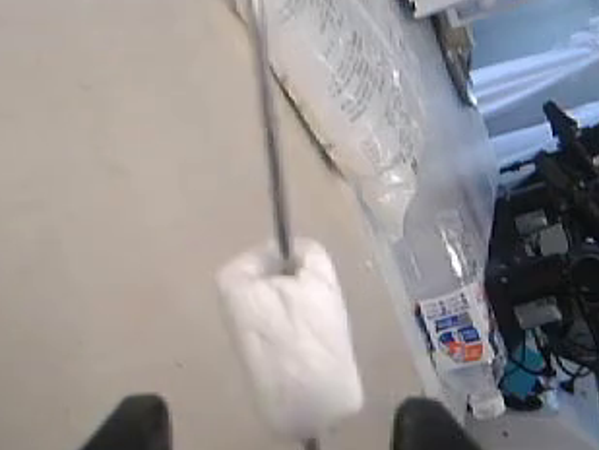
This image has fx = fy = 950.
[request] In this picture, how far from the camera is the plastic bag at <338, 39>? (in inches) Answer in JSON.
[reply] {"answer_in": 28.3}
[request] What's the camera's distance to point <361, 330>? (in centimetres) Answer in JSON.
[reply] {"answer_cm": 70.4}
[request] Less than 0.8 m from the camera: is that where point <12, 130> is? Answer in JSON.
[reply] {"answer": true}
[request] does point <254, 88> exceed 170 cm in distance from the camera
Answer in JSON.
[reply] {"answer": false}
